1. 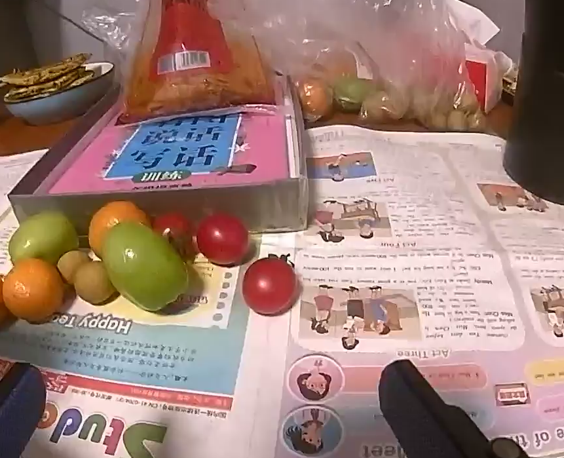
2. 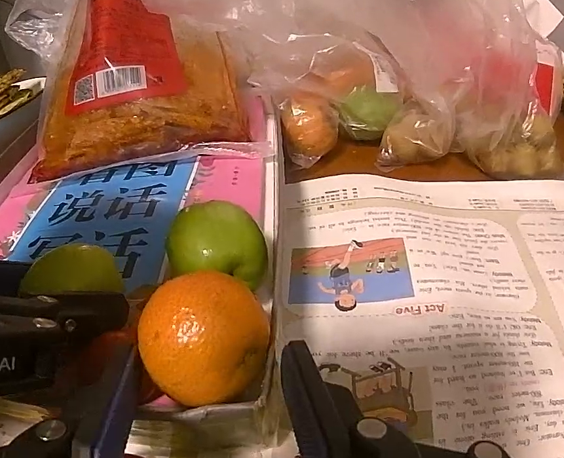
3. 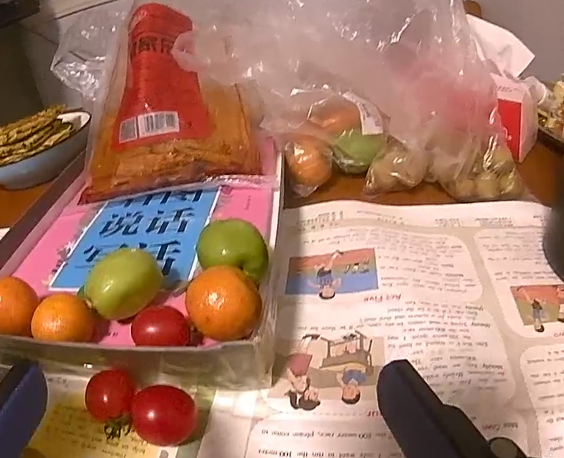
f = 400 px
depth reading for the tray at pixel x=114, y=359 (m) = 0.182
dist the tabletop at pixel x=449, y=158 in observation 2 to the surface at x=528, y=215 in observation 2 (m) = 0.079
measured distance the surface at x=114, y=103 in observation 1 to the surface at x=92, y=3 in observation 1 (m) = 0.235
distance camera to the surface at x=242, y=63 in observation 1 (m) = 0.430
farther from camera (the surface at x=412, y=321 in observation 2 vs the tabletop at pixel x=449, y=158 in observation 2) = tabletop at pixel x=449, y=158 in observation 2
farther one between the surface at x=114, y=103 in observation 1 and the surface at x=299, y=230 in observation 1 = surface at x=114, y=103 in observation 1
